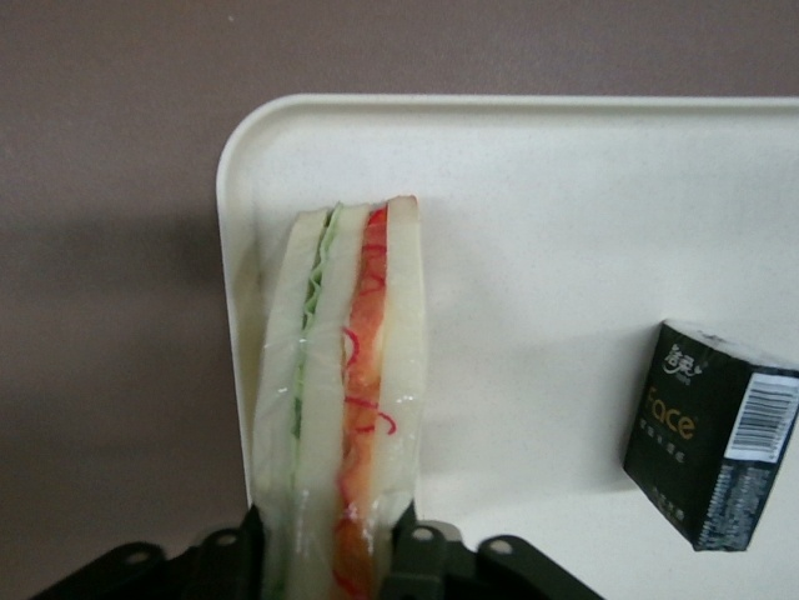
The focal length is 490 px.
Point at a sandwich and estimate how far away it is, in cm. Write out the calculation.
Location: (338, 413)
Opposite edges: (258, 390), (422, 406)
Span in the image = √((422 - 258)² + (406 - 390)²) = 165 px
Physical span ≈ 4.4 cm
Distance = focal length × physical span / span in the image = 490 × 4.4 / 165 = 13.1 cm
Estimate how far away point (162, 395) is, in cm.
20.4
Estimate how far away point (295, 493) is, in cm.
11.7
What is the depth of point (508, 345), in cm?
20.8
